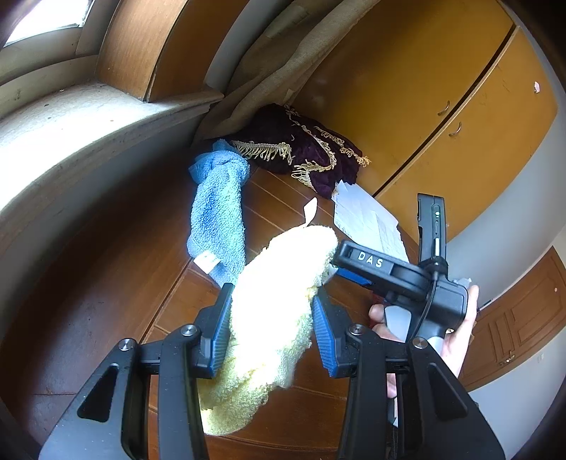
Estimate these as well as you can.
Q: I want to know how far the spot at (203, 239) is from the camera.
a. 81 millimetres b. 125 millimetres c. 192 millimetres
A: c.
Q: Not the pixel distance, the real one: how far is the spot at (295, 416) from the spot at (308, 58)?
a. 446 millimetres b. 678 millimetres c. 1031 millimetres
A: a.
Q: Farther one, the spot at (361, 250) or the spot at (227, 62)?
a. the spot at (227, 62) b. the spot at (361, 250)
A: a.
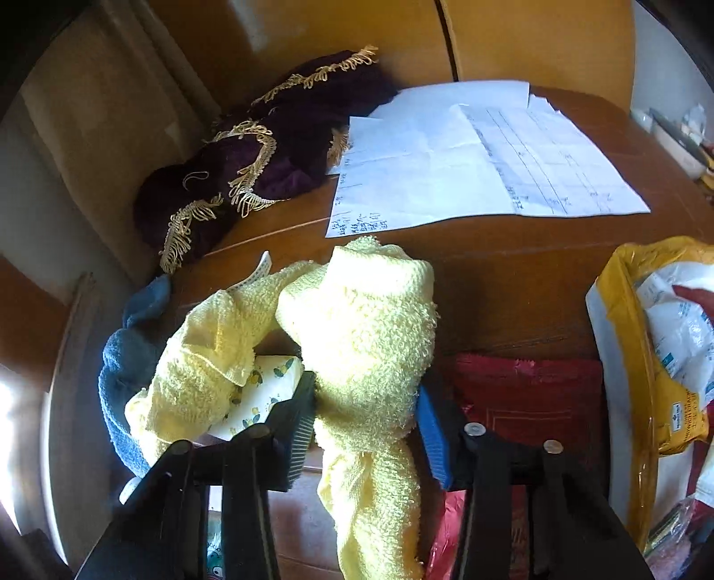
Q: I want to know how far the spot at (292, 283) is from the camera.
a. 136 millimetres b. 89 millimetres c. 58 millimetres
A: a.
Q: Not the pixel distance, the real one: how far is the spot at (292, 283) from the spot at (299, 141)?
a. 119 millimetres b. 70 millimetres c. 203 millimetres
A: c.
Q: Farther one, the spot at (152, 366) or the spot at (174, 300)?
a. the spot at (152, 366) b. the spot at (174, 300)
A: b.
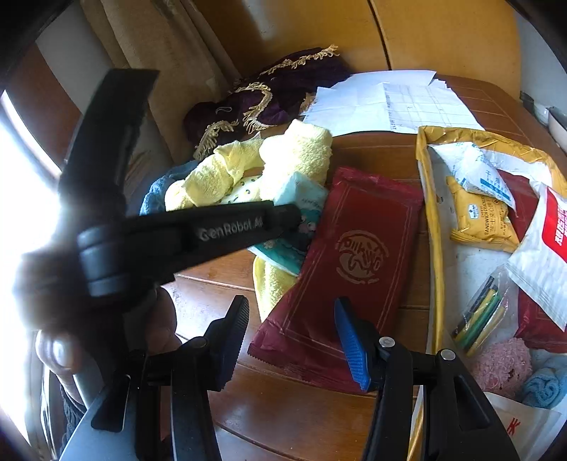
Q: I want to know how far the spot at (150, 407) is from the camera.
a. 22 millimetres b. 46 millimetres
A: b.
Q: Not the pixel distance, the real one: how far is the spot at (363, 76) from the spot at (228, 162)?
a. 194 millimetres b. 907 millimetres c. 1961 millimetres d. 420 millimetres
A: d.
Q: Farther one, the spot at (320, 192) or the spot at (228, 162)?
a. the spot at (228, 162) b. the spot at (320, 192)
A: a.
